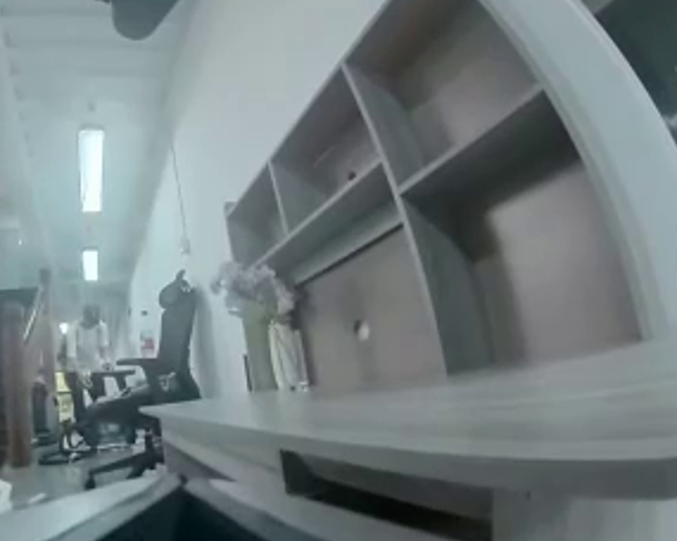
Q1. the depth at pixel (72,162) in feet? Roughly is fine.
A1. 8

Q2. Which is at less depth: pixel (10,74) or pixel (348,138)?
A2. pixel (348,138)

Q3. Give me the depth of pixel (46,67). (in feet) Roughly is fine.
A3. 5

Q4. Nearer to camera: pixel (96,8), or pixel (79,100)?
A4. pixel (96,8)

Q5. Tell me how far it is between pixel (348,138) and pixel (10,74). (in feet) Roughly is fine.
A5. 7

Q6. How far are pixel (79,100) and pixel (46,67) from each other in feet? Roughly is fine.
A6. 1

